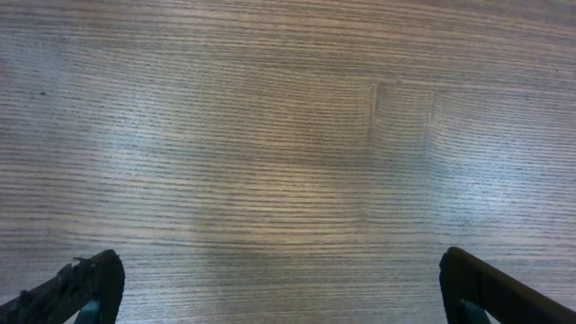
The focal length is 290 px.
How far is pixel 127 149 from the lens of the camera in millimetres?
150

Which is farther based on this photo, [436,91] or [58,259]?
[436,91]

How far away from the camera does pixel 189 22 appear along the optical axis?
0.152 metres

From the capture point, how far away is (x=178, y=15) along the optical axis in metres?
0.151

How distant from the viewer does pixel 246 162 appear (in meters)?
0.159

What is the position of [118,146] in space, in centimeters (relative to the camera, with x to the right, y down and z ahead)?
(-8.7, -0.8, 14.9)

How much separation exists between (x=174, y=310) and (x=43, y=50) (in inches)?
5.82

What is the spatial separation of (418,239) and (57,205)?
199 mm

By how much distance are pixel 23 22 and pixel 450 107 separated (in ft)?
0.760

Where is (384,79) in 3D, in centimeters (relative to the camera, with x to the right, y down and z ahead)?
(5.6, -4.8, 16.9)

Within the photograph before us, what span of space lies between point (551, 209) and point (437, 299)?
0.165 m

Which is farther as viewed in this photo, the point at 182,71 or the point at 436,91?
the point at 436,91

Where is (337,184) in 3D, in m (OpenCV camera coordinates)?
(0.028, 0.013, 0.168)

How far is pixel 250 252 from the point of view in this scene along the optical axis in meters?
0.162

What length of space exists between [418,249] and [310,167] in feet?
0.274

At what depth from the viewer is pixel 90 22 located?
0.145 metres

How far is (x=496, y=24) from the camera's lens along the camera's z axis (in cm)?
17.8

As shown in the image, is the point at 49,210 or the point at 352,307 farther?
the point at 352,307

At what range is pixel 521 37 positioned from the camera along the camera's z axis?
181 millimetres

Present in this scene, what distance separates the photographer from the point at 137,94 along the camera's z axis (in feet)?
0.490
